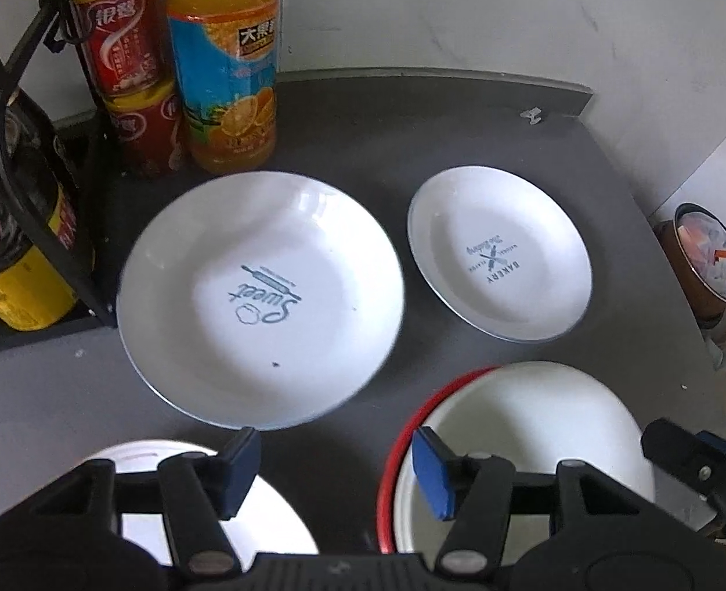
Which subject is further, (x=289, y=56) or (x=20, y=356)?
(x=289, y=56)

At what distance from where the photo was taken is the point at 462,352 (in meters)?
0.328

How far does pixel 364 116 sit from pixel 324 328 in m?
0.248

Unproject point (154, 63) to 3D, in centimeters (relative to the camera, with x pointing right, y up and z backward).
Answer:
(-15.6, 18.3, -26.9)

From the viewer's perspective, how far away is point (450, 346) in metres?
0.329

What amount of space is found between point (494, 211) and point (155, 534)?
0.382 metres

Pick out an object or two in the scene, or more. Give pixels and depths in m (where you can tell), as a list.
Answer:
- orange juice bottle (228, 79): 0.272 m
- waste bin (710, 260)
- grey counter (402, 120): 0.439 m
- gold-trimmed plate (152, 457)

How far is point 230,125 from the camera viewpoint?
0.311m

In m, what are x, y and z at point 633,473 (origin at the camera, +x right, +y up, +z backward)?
(0.153, -0.095, -0.191)

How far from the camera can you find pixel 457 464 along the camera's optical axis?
0.100 m

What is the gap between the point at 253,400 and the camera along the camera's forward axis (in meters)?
0.274

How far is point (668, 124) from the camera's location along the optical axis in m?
0.597

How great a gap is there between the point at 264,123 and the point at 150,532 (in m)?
0.321

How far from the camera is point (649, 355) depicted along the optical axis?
0.363m

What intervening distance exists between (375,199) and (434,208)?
5.5cm

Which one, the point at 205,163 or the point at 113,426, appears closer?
the point at 113,426

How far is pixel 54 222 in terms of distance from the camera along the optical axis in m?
0.221
